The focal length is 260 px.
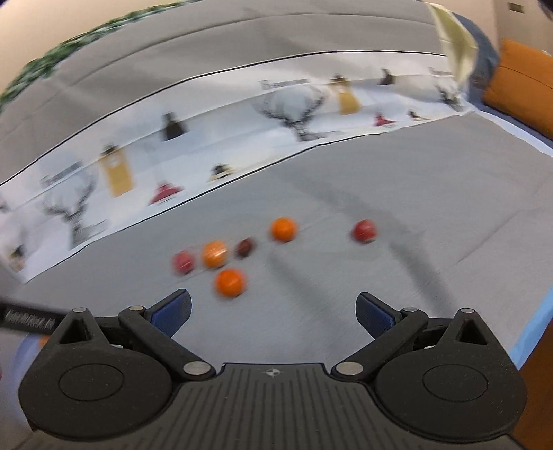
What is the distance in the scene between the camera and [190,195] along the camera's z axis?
527 millimetres

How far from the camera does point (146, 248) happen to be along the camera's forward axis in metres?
0.422

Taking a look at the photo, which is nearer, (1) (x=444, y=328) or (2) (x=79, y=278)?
(1) (x=444, y=328)

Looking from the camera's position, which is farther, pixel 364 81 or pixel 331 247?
pixel 364 81

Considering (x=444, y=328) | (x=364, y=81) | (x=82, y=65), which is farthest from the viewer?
(x=364, y=81)

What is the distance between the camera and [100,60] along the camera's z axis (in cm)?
42.1

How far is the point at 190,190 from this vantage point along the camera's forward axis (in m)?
0.544

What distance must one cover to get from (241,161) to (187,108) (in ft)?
0.603

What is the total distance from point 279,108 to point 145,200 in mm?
388

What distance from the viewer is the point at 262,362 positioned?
0.241 m

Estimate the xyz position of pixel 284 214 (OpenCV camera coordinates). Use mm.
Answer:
(13, -18, 422)

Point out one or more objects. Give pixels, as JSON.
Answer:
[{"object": "orange cushion", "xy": [522, 83]}]

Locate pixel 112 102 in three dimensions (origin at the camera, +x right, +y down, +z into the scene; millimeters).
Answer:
(-384, -291, 470)

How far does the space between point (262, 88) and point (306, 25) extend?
228 mm

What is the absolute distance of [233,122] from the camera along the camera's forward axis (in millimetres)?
578

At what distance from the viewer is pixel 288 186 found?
481mm

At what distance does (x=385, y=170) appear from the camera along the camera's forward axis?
468mm

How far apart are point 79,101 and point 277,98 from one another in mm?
498
